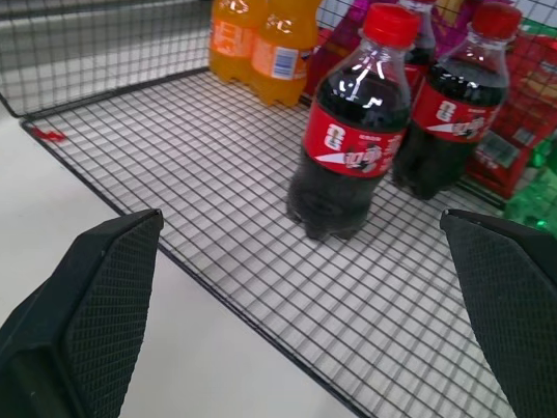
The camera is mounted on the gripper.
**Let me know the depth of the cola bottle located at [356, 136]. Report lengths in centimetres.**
roughly 24.0 cm

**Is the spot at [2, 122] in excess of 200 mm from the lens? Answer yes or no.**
yes

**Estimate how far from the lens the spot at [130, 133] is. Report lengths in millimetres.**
roughly 346 mm

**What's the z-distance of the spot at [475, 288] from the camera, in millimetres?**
roughly 87 mm

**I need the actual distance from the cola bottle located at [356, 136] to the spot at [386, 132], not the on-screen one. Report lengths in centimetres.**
roughly 1.8 cm

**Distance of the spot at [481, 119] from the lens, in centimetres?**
roughly 30.5 cm

